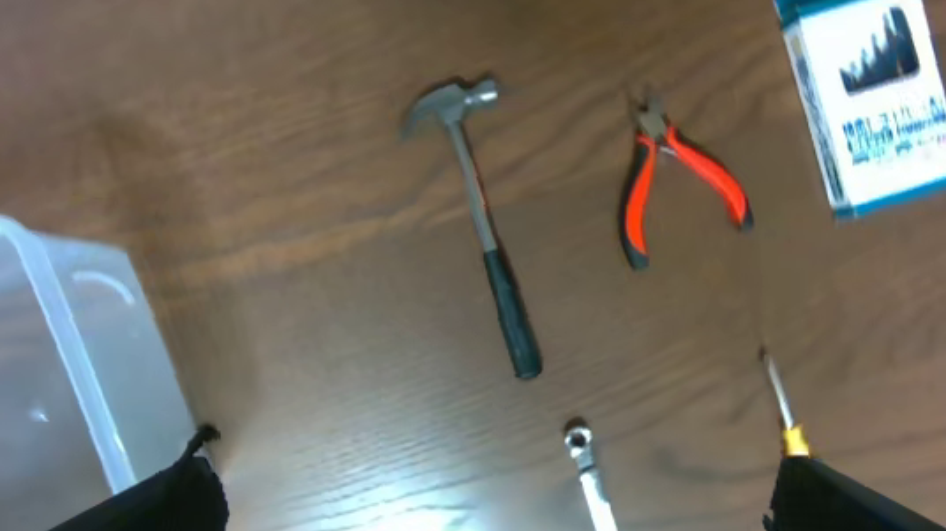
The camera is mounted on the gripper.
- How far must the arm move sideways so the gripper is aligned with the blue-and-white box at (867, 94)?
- 0.225 m to the right
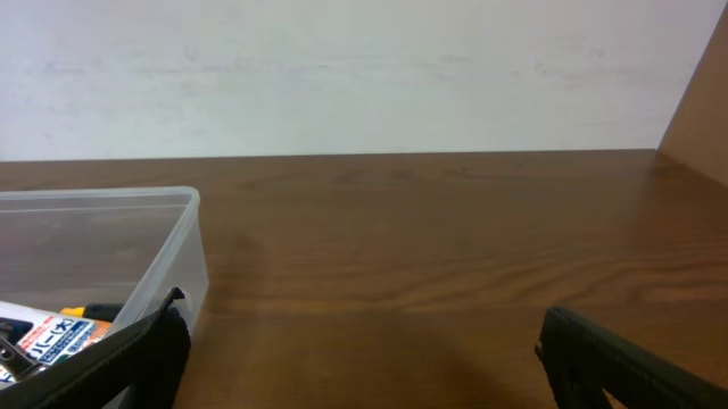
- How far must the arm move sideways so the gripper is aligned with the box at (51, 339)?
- 0.211 m to the left
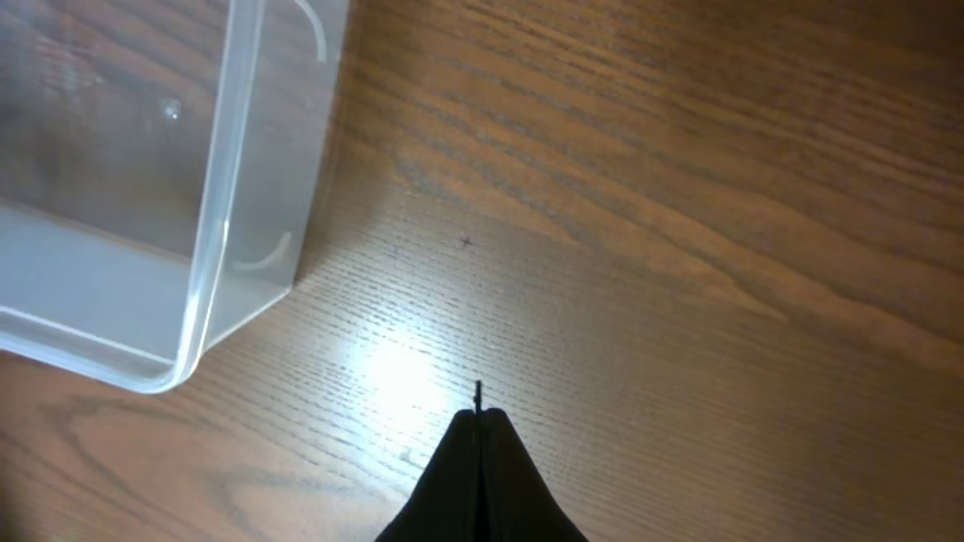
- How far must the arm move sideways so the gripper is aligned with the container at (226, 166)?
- 0.082 m to the left
